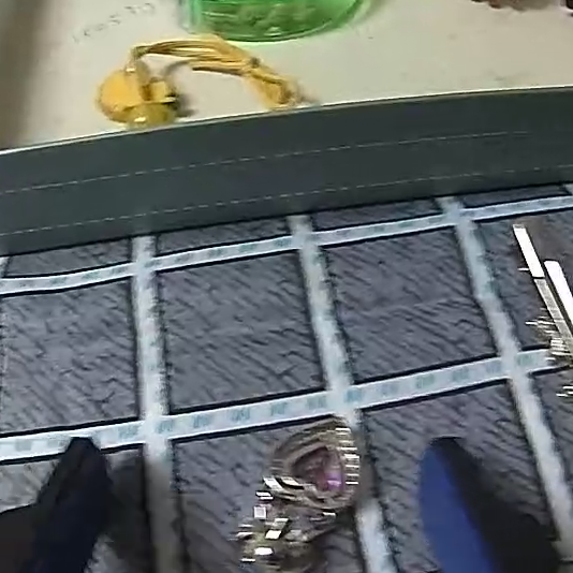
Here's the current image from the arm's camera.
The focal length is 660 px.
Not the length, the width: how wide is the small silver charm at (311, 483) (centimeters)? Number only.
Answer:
1.7
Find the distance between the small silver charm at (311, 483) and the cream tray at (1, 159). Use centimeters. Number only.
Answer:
9.5
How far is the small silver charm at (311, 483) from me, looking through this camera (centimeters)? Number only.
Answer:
12.4
